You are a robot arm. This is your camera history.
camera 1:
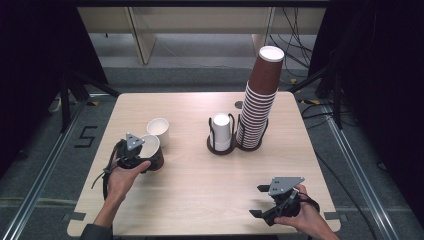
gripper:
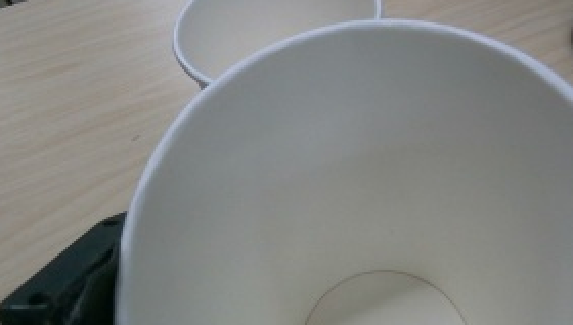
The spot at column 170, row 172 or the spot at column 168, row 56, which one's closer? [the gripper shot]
The spot at column 170, row 172.
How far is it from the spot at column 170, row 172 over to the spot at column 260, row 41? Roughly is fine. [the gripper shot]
13 cm.
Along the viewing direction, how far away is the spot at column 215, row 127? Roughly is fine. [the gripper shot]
9 cm.
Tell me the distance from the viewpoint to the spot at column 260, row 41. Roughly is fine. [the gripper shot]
20 cm.
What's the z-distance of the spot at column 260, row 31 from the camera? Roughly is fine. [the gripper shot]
20 cm.
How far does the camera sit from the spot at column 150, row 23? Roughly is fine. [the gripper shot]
34 cm.
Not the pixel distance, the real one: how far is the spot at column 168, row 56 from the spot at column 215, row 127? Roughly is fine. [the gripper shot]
24 cm.
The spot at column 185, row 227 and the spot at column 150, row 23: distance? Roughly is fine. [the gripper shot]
29 cm.
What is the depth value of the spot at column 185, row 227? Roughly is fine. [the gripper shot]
8 cm.
